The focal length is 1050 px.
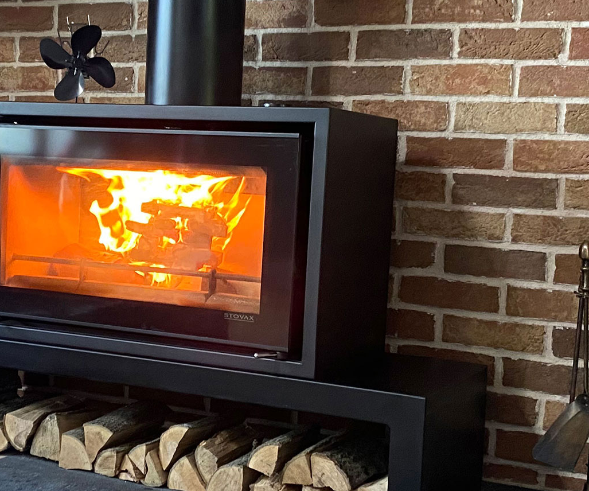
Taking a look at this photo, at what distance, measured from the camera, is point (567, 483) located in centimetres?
238

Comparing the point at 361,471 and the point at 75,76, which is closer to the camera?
the point at 361,471

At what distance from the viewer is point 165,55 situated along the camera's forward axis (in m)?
2.34

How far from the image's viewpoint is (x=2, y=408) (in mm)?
2631

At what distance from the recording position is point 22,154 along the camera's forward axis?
2.40 metres

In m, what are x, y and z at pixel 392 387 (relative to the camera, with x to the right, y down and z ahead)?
(0.19, 0.28, 2.05)

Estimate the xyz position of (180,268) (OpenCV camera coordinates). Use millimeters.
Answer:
(-249, 50, 2275)

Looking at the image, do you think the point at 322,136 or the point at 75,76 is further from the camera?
the point at 75,76

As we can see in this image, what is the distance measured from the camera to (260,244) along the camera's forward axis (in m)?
2.17

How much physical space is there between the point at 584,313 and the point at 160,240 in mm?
928

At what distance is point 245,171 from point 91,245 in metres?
0.45

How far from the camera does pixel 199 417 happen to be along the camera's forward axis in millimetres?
2669

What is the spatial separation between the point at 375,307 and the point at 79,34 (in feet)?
3.32

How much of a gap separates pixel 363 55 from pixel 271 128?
52cm

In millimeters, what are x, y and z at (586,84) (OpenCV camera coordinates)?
(640, -353, 2305)

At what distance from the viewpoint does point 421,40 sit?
8.07ft

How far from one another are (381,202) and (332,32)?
498 mm

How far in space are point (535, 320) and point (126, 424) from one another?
0.98 m

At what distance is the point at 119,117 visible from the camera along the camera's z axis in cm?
224

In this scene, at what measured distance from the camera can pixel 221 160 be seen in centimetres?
216
